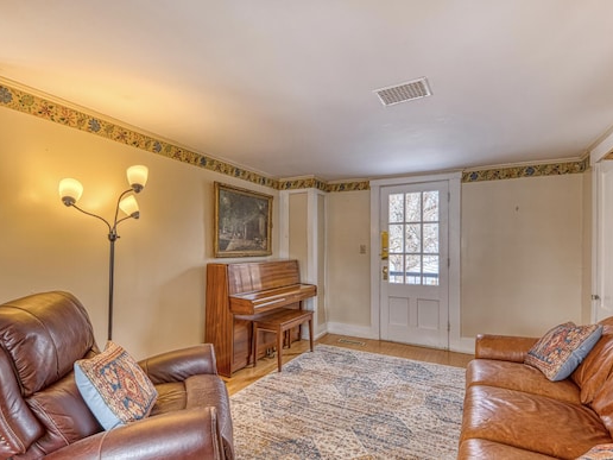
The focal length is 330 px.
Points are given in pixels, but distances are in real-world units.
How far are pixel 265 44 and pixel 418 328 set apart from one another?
3733 mm

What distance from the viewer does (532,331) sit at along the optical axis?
3.64 meters

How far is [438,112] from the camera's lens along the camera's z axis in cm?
228

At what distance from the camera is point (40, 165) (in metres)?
1.99

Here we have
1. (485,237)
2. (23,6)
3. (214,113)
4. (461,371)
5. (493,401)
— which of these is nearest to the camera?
(23,6)

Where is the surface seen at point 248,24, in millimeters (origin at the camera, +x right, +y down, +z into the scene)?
(-243, -856, 1352)

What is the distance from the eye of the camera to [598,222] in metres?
2.89

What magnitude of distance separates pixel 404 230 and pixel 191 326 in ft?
9.09

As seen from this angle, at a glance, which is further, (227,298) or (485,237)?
(485,237)

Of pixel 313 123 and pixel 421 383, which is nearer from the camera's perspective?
pixel 313 123

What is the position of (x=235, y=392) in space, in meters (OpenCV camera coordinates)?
(-0.60, 1.38, 2.74)

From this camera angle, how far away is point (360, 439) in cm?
209

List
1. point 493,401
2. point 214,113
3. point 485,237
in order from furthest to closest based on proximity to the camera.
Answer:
point 485,237 > point 214,113 > point 493,401

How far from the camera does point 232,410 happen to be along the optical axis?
2.42m

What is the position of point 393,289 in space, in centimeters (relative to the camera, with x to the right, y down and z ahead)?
(112, 77, 428)

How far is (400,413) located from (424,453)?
0.47m

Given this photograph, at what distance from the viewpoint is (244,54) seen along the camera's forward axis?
156 cm

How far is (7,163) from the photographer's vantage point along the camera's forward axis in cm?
184

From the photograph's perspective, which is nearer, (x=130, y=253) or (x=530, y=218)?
(x=130, y=253)

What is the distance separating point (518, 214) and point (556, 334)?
75.3 inches

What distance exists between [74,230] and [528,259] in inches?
169

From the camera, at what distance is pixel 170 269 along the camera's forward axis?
9.44 feet

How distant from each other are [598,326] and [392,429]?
1.39 meters
